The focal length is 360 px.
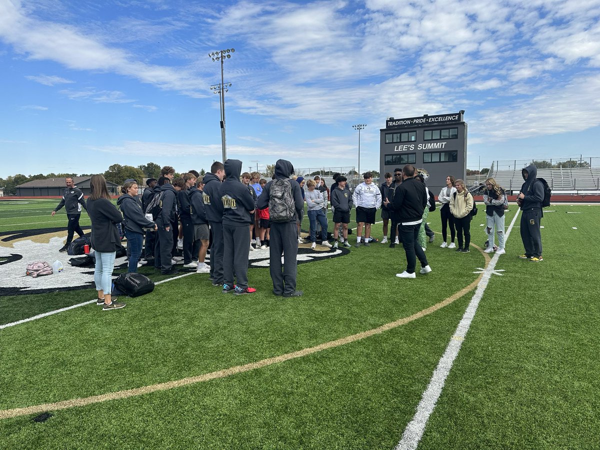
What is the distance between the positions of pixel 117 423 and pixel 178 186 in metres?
5.98

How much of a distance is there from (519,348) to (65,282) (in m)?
7.47

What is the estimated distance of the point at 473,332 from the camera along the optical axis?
4.25 meters

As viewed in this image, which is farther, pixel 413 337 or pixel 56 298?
pixel 56 298

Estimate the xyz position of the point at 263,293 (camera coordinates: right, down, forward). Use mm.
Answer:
(-607, 1143, 5969)

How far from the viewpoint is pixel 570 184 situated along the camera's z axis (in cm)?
4741

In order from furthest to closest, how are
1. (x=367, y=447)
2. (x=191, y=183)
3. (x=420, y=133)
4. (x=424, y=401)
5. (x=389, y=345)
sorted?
(x=420, y=133), (x=191, y=183), (x=389, y=345), (x=424, y=401), (x=367, y=447)

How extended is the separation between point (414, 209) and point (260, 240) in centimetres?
523

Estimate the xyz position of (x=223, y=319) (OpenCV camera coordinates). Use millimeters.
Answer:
(-1022, 1263, 4773)

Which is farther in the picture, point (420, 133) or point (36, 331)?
point (420, 133)

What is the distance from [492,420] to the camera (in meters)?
2.73

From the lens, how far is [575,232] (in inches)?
496

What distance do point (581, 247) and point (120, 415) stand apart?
11.4m

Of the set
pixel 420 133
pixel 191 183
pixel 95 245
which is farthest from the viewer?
pixel 420 133

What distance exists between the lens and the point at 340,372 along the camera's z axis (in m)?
3.41

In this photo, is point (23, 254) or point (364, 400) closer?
point (364, 400)

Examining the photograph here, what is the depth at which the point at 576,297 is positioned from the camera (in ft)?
18.0

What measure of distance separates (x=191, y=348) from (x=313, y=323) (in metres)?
1.53

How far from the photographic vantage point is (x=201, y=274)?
7355mm

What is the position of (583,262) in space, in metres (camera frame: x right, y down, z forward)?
(6.22, 0.83, 7.80)

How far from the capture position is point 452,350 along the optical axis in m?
3.81

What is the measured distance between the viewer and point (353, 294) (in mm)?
5809

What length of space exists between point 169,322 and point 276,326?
1.43 m
